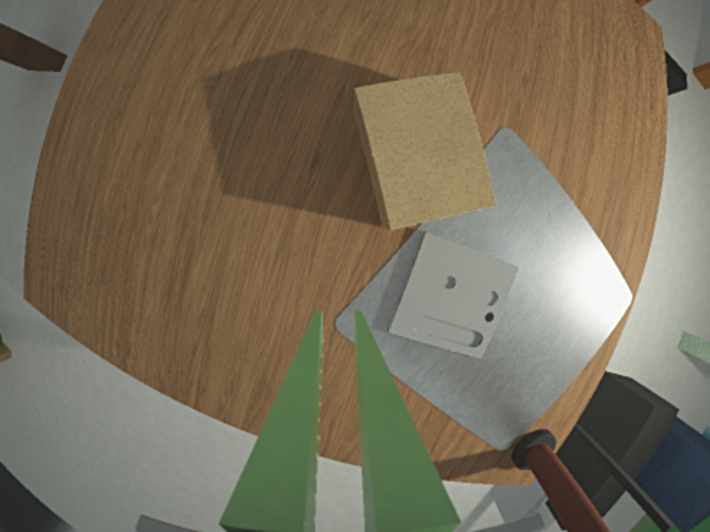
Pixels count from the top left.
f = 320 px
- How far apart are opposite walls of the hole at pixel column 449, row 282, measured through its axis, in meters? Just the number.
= 0.017
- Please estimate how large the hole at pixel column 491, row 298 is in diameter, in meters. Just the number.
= 0.021
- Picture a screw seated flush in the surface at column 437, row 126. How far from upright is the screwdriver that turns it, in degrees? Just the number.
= 0
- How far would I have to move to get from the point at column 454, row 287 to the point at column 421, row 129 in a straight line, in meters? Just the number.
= 0.206
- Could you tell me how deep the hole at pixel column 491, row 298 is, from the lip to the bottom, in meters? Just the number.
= 0.004
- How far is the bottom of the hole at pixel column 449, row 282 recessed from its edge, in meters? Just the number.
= 0.005
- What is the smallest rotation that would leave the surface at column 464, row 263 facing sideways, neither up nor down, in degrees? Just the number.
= 90
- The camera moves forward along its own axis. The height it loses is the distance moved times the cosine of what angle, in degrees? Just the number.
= 9
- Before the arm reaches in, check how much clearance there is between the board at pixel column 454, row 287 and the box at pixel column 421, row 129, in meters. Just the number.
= 0.017
